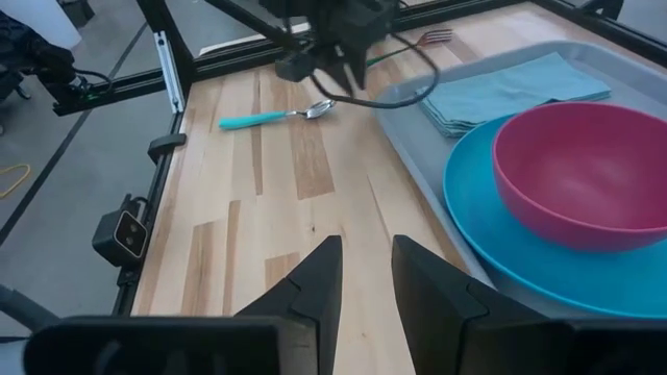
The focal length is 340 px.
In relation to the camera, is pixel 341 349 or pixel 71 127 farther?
pixel 71 127

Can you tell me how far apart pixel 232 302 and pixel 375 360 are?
0.485 feet

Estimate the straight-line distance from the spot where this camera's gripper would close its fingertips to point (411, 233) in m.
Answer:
0.256

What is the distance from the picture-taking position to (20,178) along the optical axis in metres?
2.146

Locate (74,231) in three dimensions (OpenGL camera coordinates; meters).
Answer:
(-1.349, -0.221, -1.741)

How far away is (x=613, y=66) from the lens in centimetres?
47.5

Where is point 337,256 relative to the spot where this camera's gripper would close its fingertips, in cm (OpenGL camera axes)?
(-1.0, 0.1, 2.1)

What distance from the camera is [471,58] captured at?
57.5 cm

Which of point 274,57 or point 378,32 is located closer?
point 378,32

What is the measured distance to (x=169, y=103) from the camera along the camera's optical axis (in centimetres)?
64.4

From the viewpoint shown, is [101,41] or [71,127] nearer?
[71,127]

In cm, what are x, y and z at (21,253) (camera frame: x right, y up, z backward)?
(-157.7, -32.4, -169.1)

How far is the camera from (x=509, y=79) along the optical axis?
0.510 meters

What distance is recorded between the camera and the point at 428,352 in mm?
75

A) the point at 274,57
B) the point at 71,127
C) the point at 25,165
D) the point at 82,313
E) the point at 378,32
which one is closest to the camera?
the point at 378,32

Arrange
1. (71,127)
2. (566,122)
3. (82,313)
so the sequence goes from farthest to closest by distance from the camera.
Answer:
(71,127)
(82,313)
(566,122)

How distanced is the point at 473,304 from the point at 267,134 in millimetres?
486

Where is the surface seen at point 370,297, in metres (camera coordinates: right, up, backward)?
(0.033, -0.100, -0.314)

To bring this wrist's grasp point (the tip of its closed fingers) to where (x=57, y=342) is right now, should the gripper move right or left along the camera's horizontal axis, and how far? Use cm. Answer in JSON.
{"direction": "left", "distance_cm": 4.0}

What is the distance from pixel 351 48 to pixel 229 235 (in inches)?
10.72

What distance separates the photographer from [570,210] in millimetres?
323

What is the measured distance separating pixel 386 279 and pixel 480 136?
0.655ft

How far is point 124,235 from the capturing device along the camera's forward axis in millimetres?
363

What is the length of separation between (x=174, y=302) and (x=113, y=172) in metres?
2.091

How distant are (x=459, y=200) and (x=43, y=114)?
11.400 ft

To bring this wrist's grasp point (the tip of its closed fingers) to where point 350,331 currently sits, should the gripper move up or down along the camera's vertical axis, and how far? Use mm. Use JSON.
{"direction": "down", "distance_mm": 106}

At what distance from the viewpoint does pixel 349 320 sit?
0.993 feet
